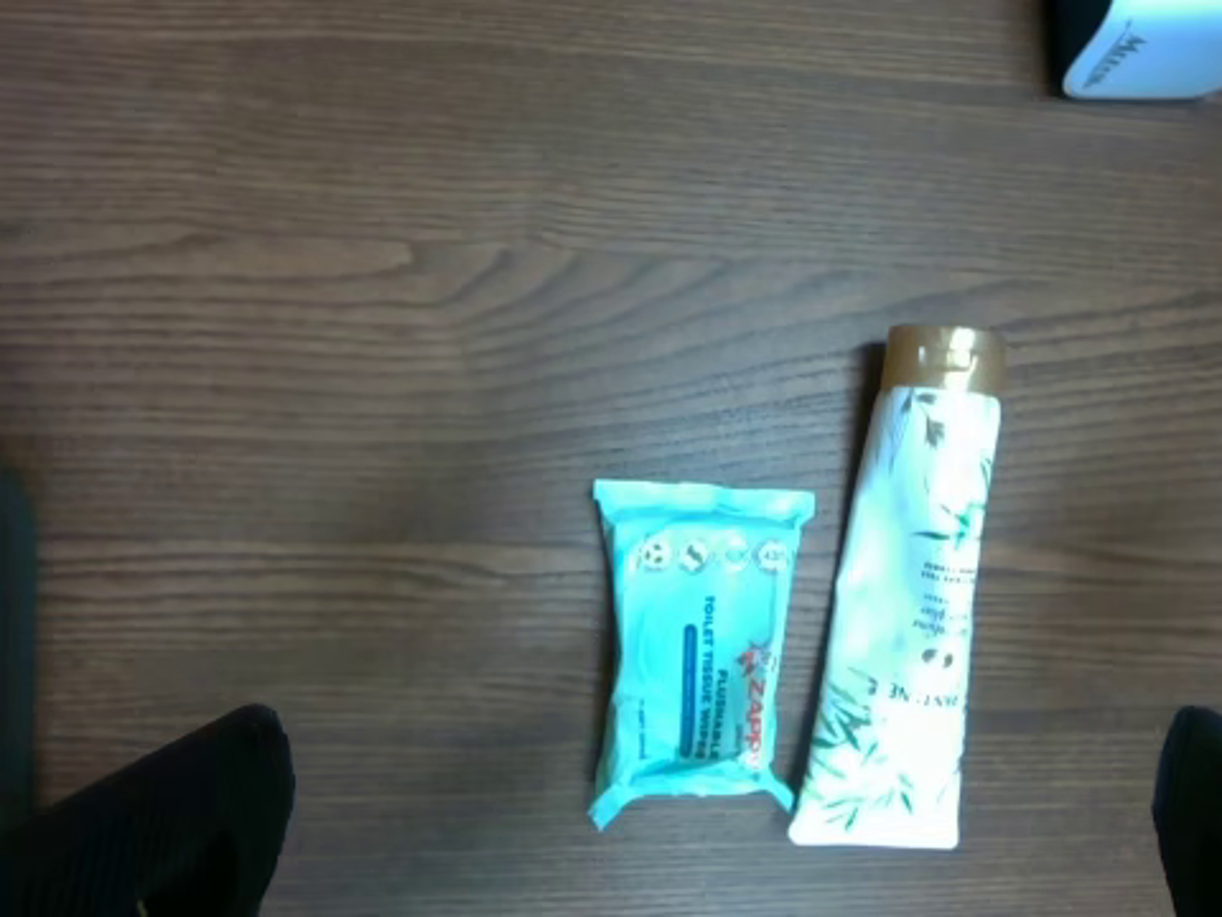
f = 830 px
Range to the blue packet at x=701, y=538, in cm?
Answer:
32.0 cm or so.
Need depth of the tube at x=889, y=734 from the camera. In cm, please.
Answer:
It's 31.6 cm away.
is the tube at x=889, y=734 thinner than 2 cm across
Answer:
no
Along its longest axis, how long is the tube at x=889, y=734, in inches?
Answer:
close to 8.1 in
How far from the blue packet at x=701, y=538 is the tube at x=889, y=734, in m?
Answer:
Around 0.104 m, point to point.
